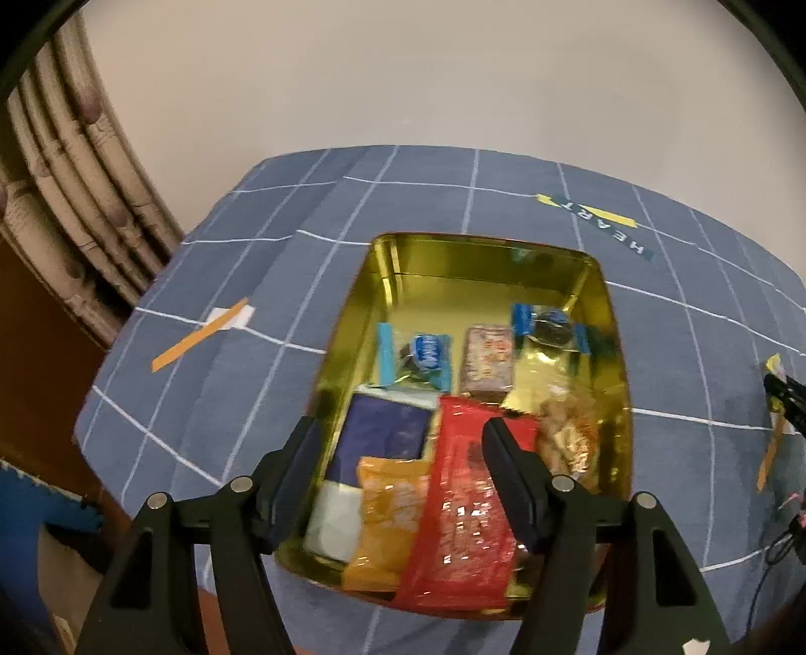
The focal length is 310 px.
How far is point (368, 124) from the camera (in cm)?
40.9
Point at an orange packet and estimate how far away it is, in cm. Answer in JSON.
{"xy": [388, 514], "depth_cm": 14.1}
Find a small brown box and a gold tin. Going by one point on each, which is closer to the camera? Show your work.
Small brown box: at (486, 363), depth ≈ 19.1 cm
Gold tin: at (612, 323), depth ≈ 16.7 cm
Depths: 16.7 < 19.1
Closer to the camera: gold tin
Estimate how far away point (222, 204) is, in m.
0.415
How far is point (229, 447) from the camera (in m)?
0.194
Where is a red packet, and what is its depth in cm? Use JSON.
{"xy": [461, 514], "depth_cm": 12.5}
